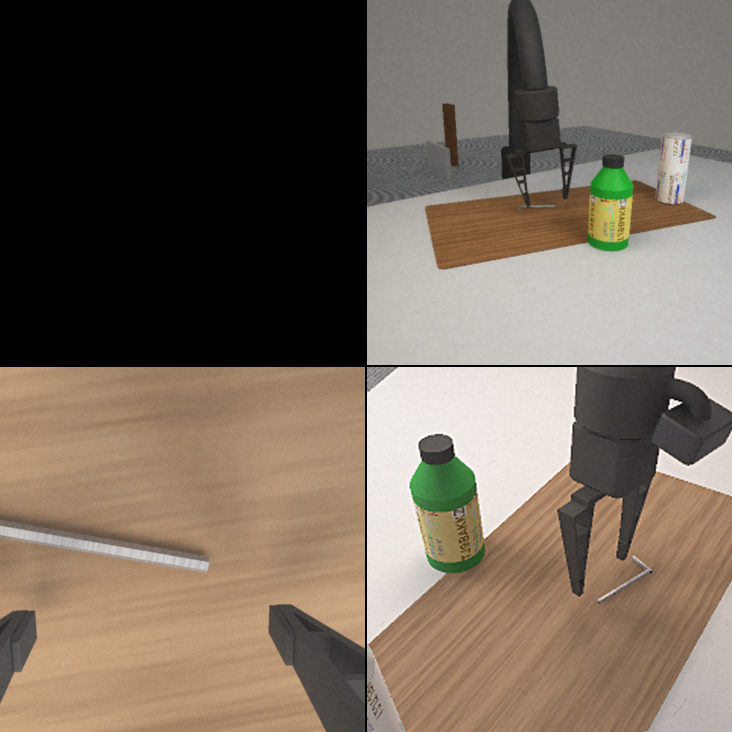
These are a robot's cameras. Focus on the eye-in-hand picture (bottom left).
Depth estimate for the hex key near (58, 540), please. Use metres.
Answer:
Roughly 0.165 metres.
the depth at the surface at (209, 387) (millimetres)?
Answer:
Roughly 168 millimetres.
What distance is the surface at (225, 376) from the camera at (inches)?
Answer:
Roughly 6.6 inches.
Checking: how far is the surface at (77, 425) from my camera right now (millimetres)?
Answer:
Roughly 164 millimetres.
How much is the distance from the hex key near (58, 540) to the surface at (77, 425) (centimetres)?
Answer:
Roughly 3.3 centimetres.
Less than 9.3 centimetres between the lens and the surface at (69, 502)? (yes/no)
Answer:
No.
